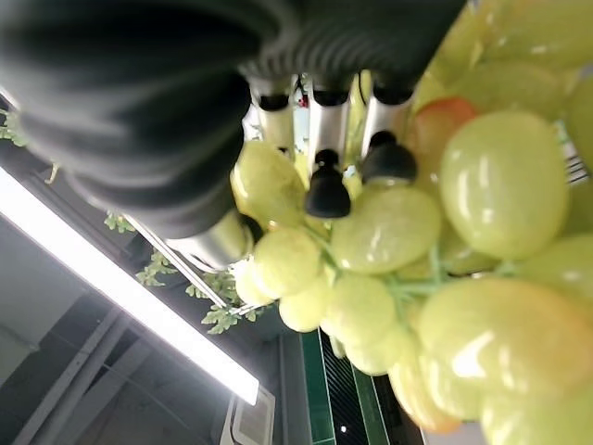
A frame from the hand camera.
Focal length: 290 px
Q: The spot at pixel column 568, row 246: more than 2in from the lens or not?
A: Yes
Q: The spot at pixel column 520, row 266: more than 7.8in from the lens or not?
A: No
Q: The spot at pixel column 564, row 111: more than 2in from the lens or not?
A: Yes
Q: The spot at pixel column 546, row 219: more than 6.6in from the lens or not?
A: No
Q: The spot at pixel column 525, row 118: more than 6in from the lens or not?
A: No
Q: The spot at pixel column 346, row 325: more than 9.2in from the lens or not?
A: No
